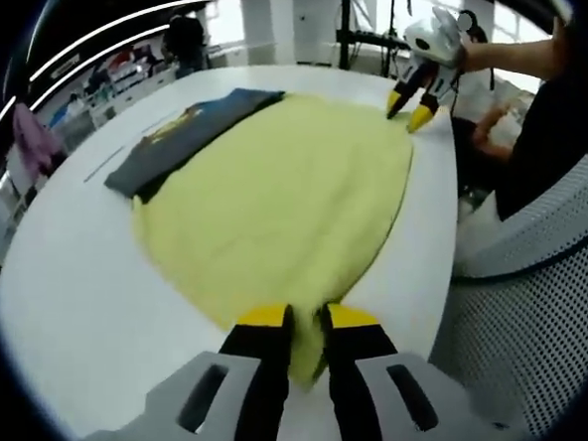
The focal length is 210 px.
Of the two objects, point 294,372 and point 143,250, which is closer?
point 294,372

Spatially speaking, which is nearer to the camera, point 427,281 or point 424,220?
point 427,281

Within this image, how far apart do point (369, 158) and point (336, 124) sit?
0.292 ft

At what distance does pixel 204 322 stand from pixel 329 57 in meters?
4.943

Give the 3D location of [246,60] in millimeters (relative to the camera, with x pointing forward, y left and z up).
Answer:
(2357, 727, 2322)

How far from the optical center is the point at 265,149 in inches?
9.32

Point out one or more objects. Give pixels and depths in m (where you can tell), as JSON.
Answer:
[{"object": "large pale yellow garment", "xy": [277, 196], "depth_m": 0.185}, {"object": "white table", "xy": [69, 280]}]

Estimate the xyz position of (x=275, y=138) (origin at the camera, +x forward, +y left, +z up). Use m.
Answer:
(0.251, 0.024, 0.103)

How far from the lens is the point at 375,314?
4.56 inches

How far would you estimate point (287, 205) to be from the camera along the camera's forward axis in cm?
17.8

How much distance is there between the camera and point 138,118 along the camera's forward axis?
1.471ft

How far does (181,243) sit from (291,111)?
0.851 ft

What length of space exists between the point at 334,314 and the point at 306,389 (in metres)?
0.051

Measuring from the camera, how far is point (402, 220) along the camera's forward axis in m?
0.159

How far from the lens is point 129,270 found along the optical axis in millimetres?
143

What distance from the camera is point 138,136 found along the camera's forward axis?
1.126 ft

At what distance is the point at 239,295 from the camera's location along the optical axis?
0.130 meters

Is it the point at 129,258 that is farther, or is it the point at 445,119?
the point at 445,119
